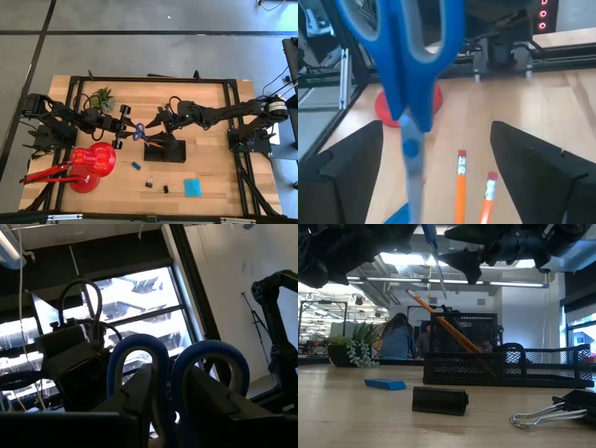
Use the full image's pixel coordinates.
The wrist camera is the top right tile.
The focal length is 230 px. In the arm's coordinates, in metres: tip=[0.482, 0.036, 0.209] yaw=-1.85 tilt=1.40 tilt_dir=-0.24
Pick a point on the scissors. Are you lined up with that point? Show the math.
Scissors: pixel (398, 39)
Going straight down, the gripper lands at: (440, 134)
Offset right in the image ≈ -0.009 m
Offset up in the image ≈ 0.013 m
Image right, in the arm's axes = (cos(yaw), sin(yaw)) = (cos(-1.85), sin(-1.85)) = (-0.276, -0.961)
Image up, in the arm's axes = (-sin(yaw), cos(yaw)) = (0.961, -0.276)
Move = offset right × image right + offset up × image up = -0.009 × (-0.276, -0.961) + 0.013 × (0.961, -0.276) = (0.015, 0.005) m
Goal = tip + move = (0.482, 0.036) + (0.015, 0.005) = (0.497, 0.041) m
Length of the move = √(0.015² + 0.005²) = 0.016 m
Lined up (within 0.02 m)? 0.016 < 0.02, so yes
